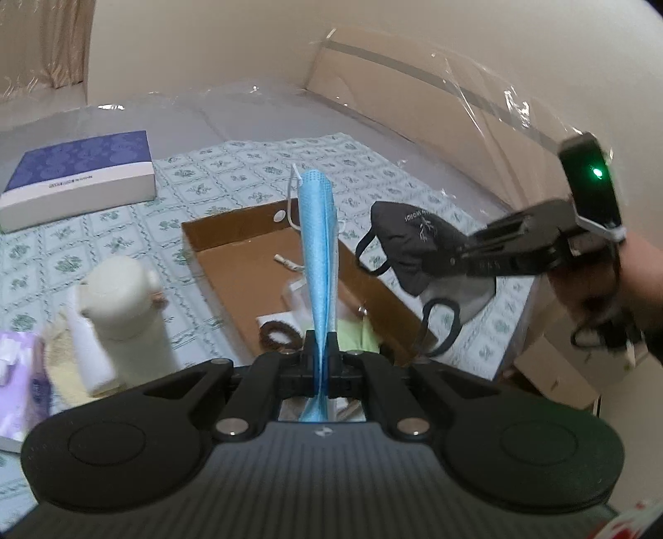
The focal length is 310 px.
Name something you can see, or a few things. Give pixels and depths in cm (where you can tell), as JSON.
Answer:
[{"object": "brown hair ring", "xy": [279, 335]}, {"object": "plastic-covered bed", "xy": [249, 108], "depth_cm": 108.5}, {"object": "open cardboard box", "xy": [232, 249], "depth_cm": 49.5}, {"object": "floral cloth", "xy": [249, 166], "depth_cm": 71.0}, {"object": "folded blue face mask", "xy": [318, 257], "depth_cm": 16.1}, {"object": "blurred cream plush toy", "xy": [124, 299], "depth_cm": 18.3}]

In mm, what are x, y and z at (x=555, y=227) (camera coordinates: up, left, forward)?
(27, -173, 182)

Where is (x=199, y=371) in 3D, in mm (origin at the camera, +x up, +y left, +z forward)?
(-32, 37, 83)

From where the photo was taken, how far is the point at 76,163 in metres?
0.472

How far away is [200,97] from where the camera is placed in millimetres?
1085

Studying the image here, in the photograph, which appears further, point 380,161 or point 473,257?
point 380,161

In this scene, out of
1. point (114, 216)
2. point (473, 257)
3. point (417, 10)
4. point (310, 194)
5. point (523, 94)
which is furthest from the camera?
point (417, 10)

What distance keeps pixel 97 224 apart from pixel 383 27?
1571 millimetres

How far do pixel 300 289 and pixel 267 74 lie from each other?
57.82 inches

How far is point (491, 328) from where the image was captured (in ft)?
1.748

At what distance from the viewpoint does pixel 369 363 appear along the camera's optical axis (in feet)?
0.312

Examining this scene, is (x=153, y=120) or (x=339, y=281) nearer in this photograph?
(x=339, y=281)

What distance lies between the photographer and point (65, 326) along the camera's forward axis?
0.262 m

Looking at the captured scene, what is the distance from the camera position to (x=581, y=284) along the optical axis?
0.574 feet

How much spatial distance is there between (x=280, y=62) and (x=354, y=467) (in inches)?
70.73

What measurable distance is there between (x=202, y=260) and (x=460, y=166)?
1.134 m

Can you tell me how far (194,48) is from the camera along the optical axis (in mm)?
1053

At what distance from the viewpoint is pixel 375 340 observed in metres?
0.402
